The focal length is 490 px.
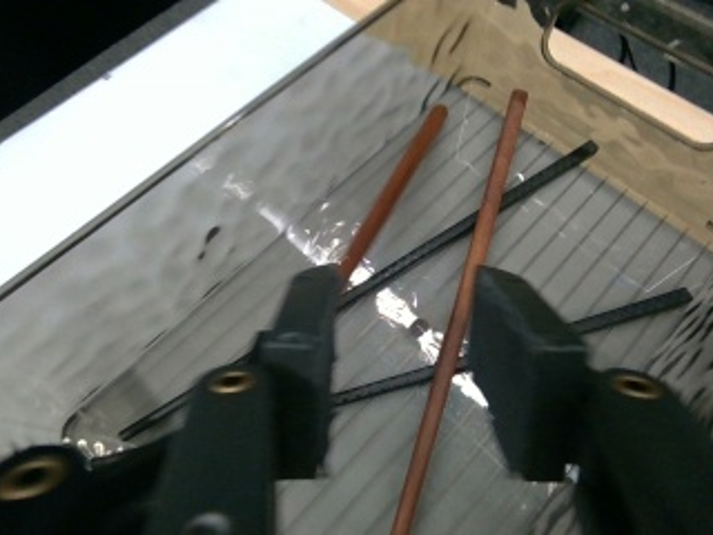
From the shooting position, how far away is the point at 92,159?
0.247 m

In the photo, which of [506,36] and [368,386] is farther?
[506,36]

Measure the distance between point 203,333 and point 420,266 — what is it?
0.095m

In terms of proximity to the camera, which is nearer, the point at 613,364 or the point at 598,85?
the point at 613,364

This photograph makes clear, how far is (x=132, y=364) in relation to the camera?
197 millimetres

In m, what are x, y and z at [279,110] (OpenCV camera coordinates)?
(-0.026, -0.054, 0.167)

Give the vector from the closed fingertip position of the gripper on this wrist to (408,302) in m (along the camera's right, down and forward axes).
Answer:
(0.013, 0.008, 0.089)

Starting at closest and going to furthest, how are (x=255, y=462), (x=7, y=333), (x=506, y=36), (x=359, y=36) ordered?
1. (x=255, y=462)
2. (x=7, y=333)
3. (x=359, y=36)
4. (x=506, y=36)

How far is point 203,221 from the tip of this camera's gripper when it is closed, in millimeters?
94

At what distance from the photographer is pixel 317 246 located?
0.709 feet

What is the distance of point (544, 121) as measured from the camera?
235mm

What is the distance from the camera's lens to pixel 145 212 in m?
0.151

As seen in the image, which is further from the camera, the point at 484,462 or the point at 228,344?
the point at 228,344

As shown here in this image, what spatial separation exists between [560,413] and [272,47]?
26.4 cm

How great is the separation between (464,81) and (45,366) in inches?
8.93

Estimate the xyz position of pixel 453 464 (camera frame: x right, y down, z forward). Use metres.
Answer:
(0.035, 0.071, 0.175)

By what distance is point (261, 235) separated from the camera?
0.210m

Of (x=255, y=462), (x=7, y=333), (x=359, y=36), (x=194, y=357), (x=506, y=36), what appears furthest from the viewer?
(x=506, y=36)

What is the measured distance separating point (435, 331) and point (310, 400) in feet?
0.434

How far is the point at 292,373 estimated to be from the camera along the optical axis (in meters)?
0.071

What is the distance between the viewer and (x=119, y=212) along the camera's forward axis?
0.143 m

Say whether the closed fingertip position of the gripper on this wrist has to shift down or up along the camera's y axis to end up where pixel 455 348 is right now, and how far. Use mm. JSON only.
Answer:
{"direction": "down", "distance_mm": 24}

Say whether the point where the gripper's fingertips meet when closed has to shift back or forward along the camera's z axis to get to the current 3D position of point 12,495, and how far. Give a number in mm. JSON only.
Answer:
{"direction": "back", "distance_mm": 59}

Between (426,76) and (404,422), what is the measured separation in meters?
0.156

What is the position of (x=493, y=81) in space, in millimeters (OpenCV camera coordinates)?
(69, -94, 244)

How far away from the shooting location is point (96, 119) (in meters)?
0.258

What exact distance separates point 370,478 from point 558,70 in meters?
0.192
